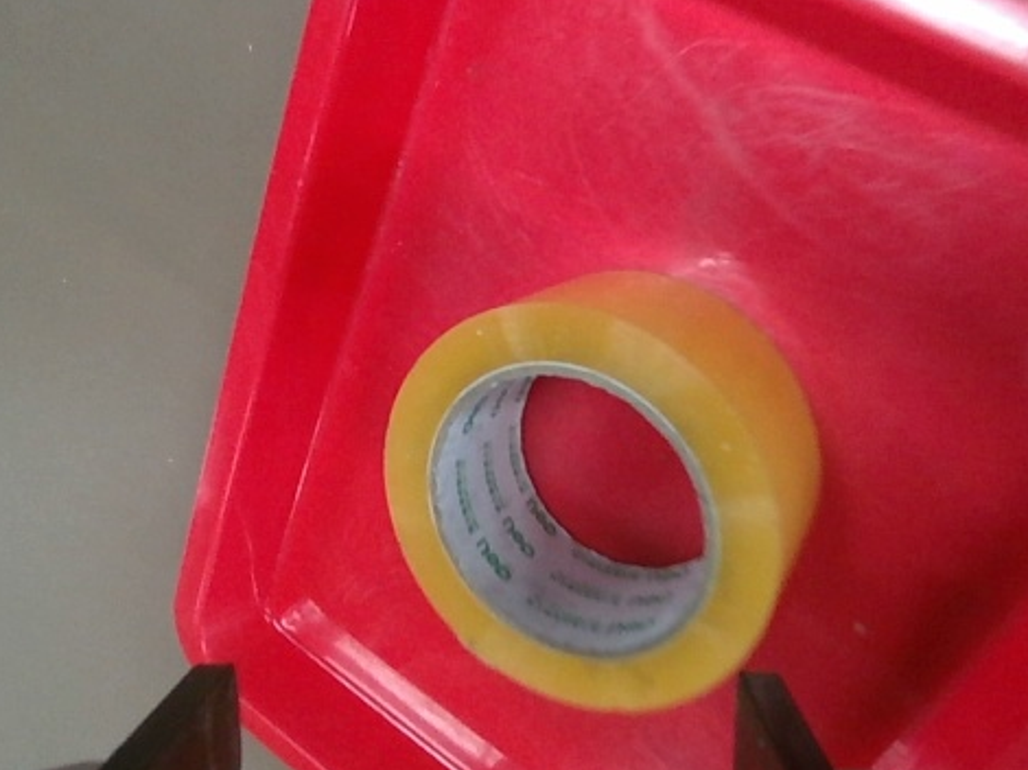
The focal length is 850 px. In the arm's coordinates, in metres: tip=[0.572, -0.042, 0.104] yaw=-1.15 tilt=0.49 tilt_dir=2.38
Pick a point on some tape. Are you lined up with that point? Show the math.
Tape: at (598, 631)
Going straight down, the gripper lands at: (670, 484)
Error right in the image ≈ -0.008 m
Error up in the image ≈ -0.030 m
Image right, in the arm's axes = (cos(yaw), sin(yaw)) = (cos(-1.15), sin(-1.15)) = (0.408, -0.913)
Image up, in the arm's axes = (-sin(yaw), cos(yaw)) = (0.913, 0.408)
Move = error right × image right + error up × image up = -0.008 × (0.408, -0.913) + (-0.030) × (0.913, 0.408) = (-0.031, -0.005) m
New position = tip + move = (0.572, -0.042) + (-0.031, -0.005) = (0.541, -0.047) m
Distance to move = √((-0.031)² + (-0.005)²) = 0.031 m
Lined up (within 0.02 m)? 0.031 ≥ 0.02, so no
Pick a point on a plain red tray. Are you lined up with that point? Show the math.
Plain red tray: at (578, 66)
Going straight down, the gripper lands at: (670, 484)
Error right in the image ≈ -0.030 m
Error up in the image ≈ 0.120 m
Image right, in the arm's axes = (cos(yaw), sin(yaw)) = (cos(-1.15), sin(-1.15)) = (0.408, -0.913)
Image up, in the arm's axes = (-sin(yaw), cos(yaw)) = (0.913, 0.408)
Move = error right × image right + error up × image up = -0.030 × (0.408, -0.913) + 0.120 × (0.913, 0.408) = (0.097, 0.076) m
New position = tip + move = (0.572, -0.042) + (0.097, 0.076) = (0.669, 0.034) m
Distance to move = √(0.097² + 0.076²) = 0.123 m
Lined up (within 0.02 m)? 0.123 ≥ 0.02, so no
